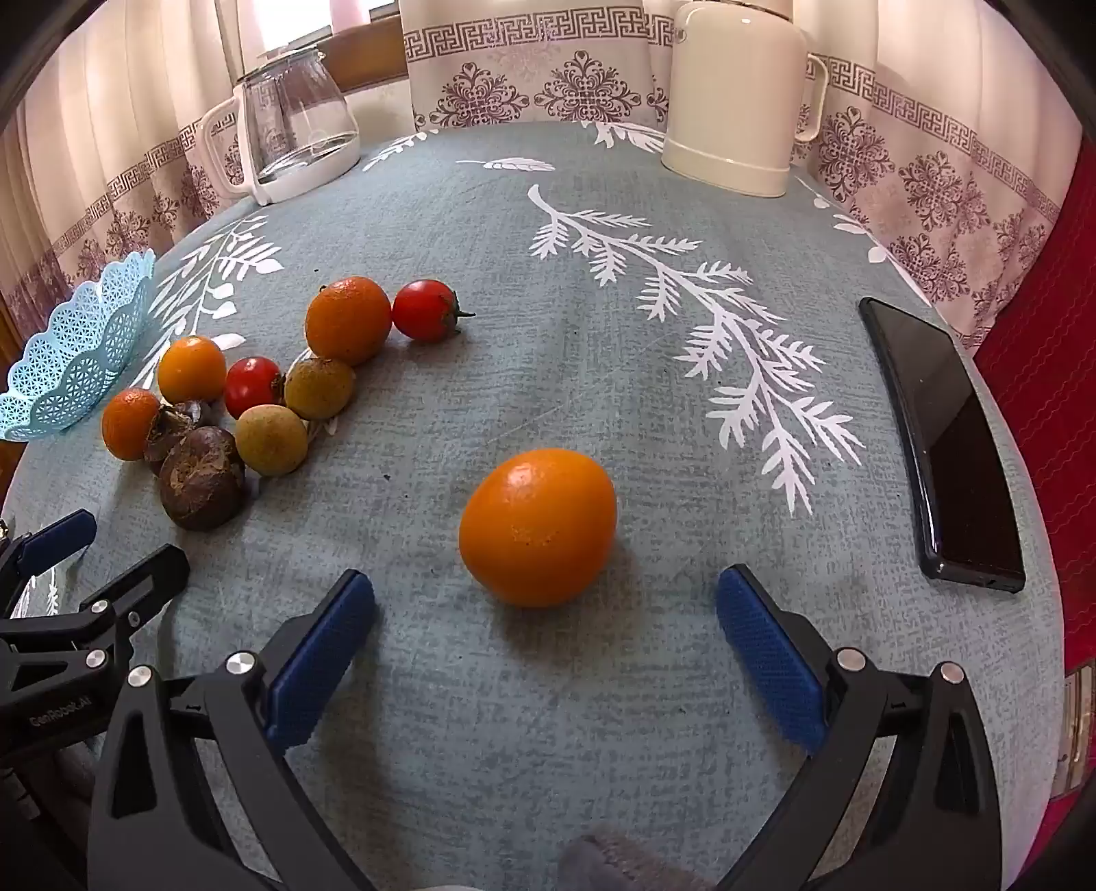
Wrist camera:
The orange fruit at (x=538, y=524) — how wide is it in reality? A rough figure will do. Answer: Probably around 4 cm.
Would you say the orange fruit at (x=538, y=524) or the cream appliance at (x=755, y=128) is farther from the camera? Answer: The cream appliance lies farther out.
